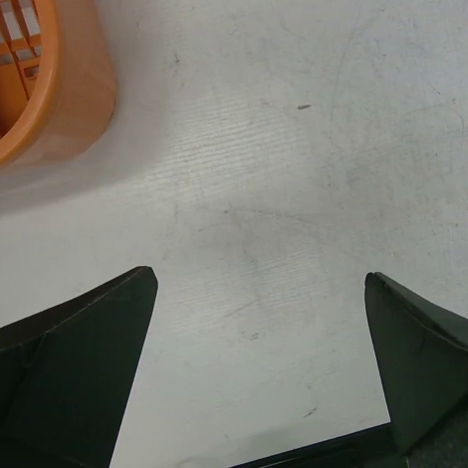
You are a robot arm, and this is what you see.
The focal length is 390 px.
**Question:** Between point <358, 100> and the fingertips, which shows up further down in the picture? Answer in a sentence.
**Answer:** The fingertips are further down in the picture.

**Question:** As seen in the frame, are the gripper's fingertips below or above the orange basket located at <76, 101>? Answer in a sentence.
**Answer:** The gripper's fingertips appear below the orange basket located at <76, 101> in the frame.

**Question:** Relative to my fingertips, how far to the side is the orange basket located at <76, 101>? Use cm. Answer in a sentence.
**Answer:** For the fingers to line up with the orange basket located at <76, 101>, the hand should shift 12.0 centimeters left.

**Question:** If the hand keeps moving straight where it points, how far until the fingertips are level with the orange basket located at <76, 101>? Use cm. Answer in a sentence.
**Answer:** The fingertips would draw even with the orange basket located at <76, 101> after a forward move of 13.6 centimeters.

